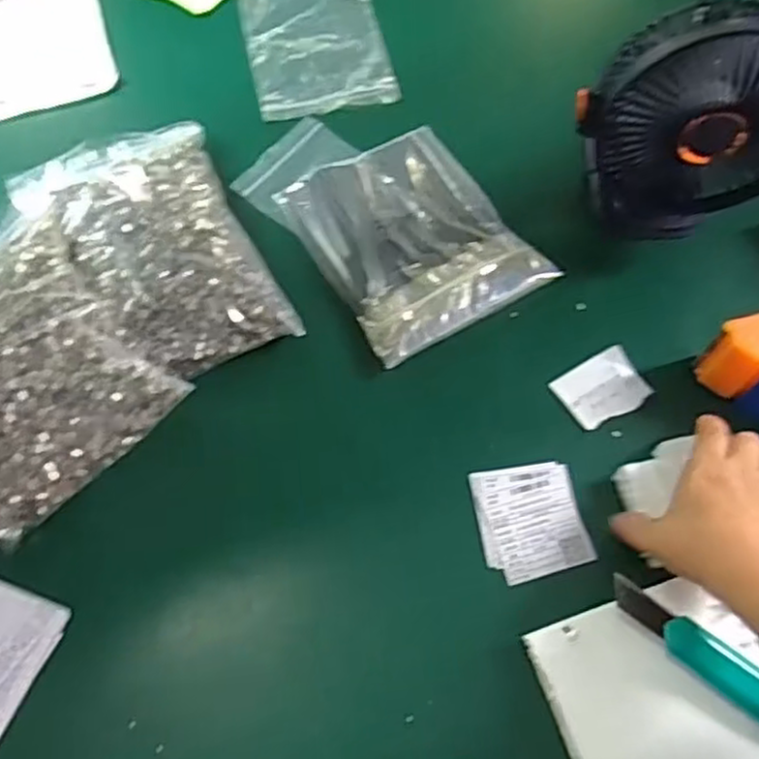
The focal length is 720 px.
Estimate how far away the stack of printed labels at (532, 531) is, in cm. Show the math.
Edges: (510, 467), (545, 577)
True size: about 7.5 cm
Apparent size = sqrt((545 - 510)^2 + (577 - 467)^2) = 115 px
Depth = focal length * true size / apparent size = 720 * 7.5 / 115 = 47.0 cm
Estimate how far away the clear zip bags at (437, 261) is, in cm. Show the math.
Edges: (362, 152), (474, 322)
True size: about 15.9 cm
Apparent size = sqrt((474 - 362)^2 + (322 - 152)^2) = 204 px
Depth = focal length * true size / apparent size = 720 * 15.9 / 204 = 56.1 cm
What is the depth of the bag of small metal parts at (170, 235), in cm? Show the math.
Edges: (75, 146), (193, 379)
True size: about 19.6 cm
Apparent size = sqrt((193 - 75)^2 + (379 - 146)^2) = 261 px
Depth = focal length * true size / apparent size = 720 * 19.6 / 261 = 54.1 cm
